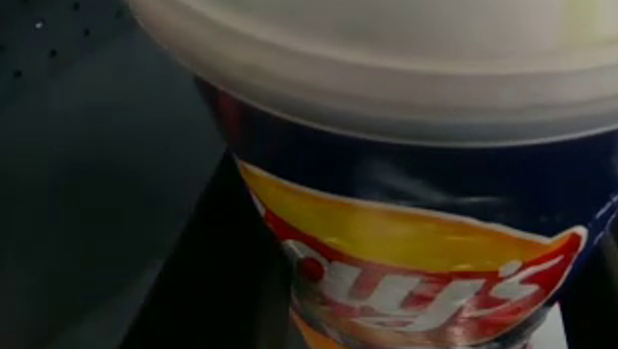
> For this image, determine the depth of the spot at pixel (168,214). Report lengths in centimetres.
37.9 centimetres
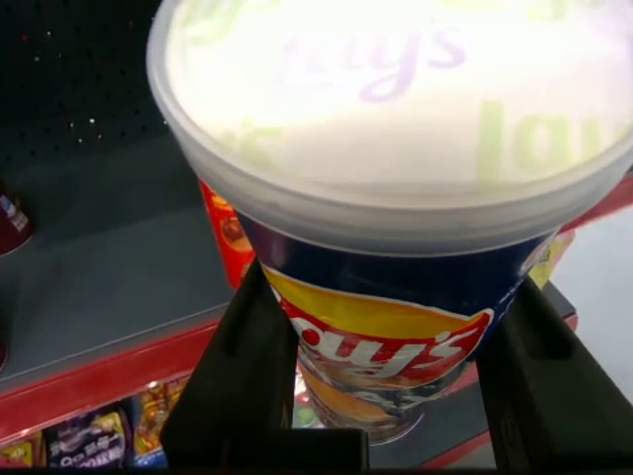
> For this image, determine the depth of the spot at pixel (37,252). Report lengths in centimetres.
42.7 centimetres
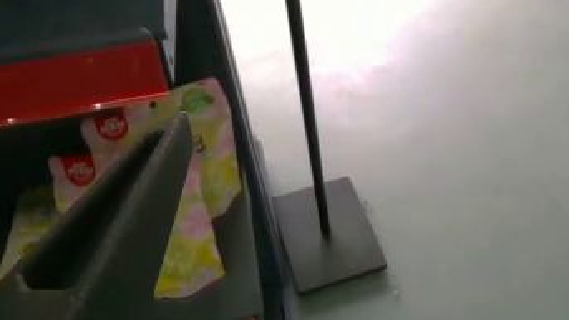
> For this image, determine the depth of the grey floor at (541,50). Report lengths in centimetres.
178.2 centimetres
